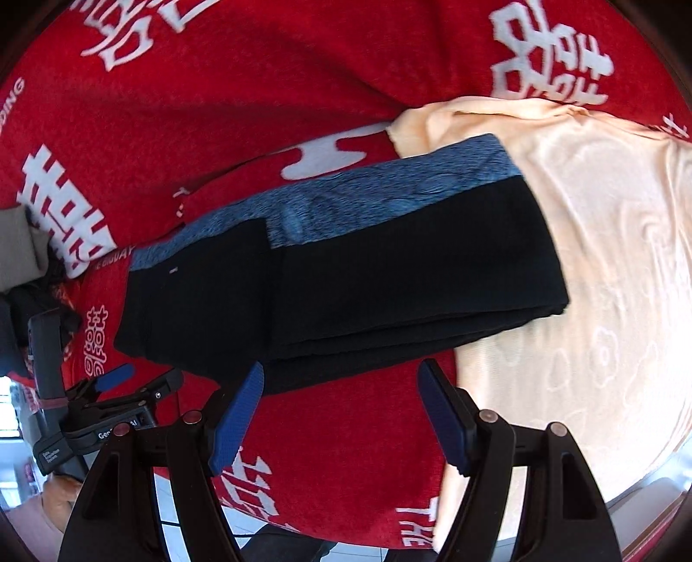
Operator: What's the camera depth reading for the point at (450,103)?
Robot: 0.210 m.
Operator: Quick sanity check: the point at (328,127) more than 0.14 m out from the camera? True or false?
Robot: true
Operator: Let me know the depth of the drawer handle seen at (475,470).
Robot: This image doesn't seem to have a drawer handle in it.
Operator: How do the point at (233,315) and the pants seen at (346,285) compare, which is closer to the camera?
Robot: It's the pants seen at (346,285).
